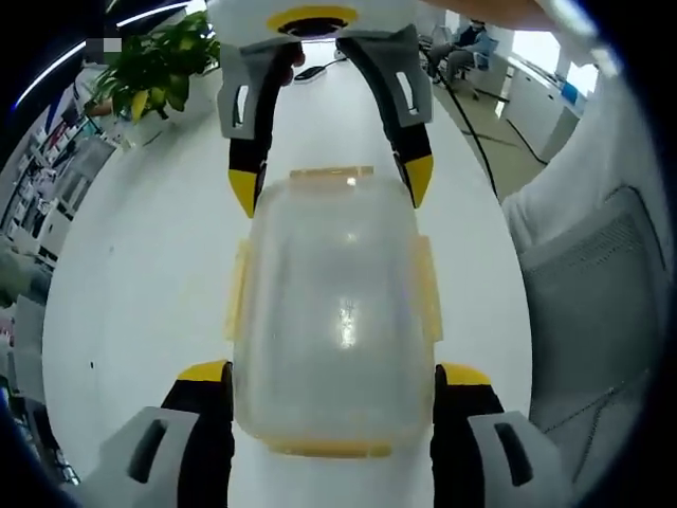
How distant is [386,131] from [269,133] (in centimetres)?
7.1

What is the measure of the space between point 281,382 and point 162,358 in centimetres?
16.4

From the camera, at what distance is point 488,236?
0.200 meters

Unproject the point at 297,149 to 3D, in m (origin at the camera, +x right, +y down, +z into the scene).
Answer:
(-0.052, -0.156, 0.281)

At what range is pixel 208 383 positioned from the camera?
0.076 meters

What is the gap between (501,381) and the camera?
13.8 centimetres

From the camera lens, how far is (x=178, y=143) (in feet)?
1.200

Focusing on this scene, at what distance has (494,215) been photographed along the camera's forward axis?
0.690 ft

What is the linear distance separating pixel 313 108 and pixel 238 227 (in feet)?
0.889

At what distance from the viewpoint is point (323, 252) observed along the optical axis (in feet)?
0.536

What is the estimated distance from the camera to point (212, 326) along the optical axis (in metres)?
0.185

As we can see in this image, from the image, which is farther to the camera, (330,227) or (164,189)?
(164,189)

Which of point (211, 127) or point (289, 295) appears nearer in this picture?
point (289, 295)

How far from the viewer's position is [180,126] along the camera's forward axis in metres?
0.417

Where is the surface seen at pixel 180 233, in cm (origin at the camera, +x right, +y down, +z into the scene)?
(-20.2, -3.7, 24.0)

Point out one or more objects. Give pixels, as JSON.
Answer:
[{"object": "potted plant", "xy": [159, 69]}, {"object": "white table", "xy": [139, 275]}, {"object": "dark cable", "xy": [317, 70]}, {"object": "clear plastic food container", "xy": [336, 318]}]

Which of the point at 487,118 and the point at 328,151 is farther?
the point at 487,118

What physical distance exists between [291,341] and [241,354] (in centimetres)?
3.6
